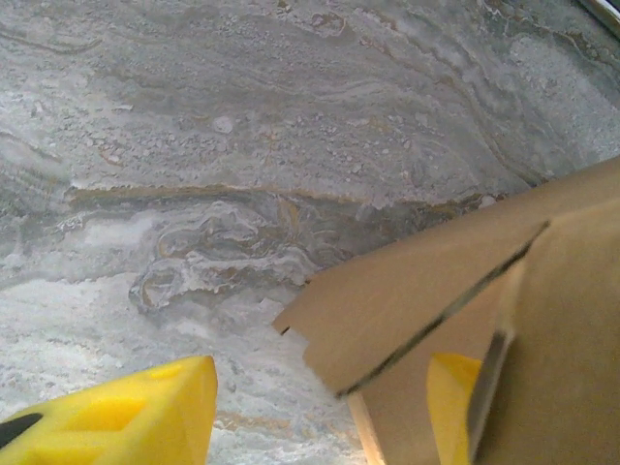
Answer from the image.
<question>whats closer to the camera point (204, 261) or point (185, 400)</question>
<answer>Going with point (185, 400).</answer>
<question>whether point (91, 407) is farther from the viewer than point (45, 143)</question>
<answer>no</answer>
<question>I'd like the distance from the camera to point (426, 179). Answer in cm. A rough figure will do.</question>
<answer>It's about 24 cm away.</answer>
